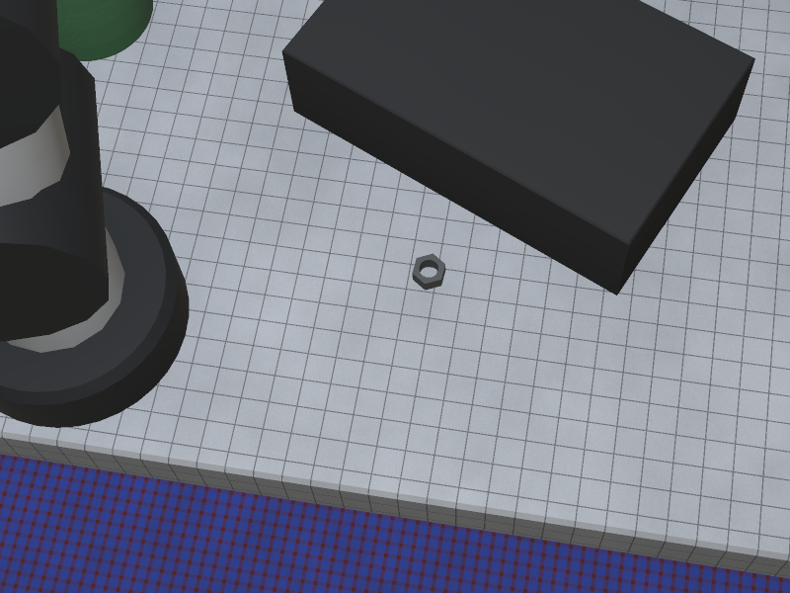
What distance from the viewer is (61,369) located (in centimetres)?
55.3

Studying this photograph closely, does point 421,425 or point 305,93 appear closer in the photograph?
point 421,425

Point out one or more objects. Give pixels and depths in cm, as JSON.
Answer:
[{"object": "box", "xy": [528, 111], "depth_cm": 57.6}]

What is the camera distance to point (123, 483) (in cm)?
151.4

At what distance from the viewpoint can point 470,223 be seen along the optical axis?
24.06 inches

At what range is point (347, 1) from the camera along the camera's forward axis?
0.60 metres

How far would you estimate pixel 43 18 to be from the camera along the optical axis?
363mm

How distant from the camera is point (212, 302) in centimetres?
60.1

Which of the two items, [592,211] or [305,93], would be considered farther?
[305,93]

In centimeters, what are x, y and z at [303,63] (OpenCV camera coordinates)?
(-3.9, -9.9, 59.2)

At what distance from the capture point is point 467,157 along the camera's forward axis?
572 millimetres

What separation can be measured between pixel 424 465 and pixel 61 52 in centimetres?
21.5

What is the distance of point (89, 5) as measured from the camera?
609 mm

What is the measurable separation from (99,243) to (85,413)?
0.363 feet

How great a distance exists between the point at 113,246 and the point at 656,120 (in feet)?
0.74

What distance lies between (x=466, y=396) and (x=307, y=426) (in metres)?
0.07

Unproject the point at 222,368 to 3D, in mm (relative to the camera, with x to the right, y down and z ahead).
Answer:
(-73, 30, 588)

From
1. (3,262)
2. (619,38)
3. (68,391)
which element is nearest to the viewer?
(3,262)
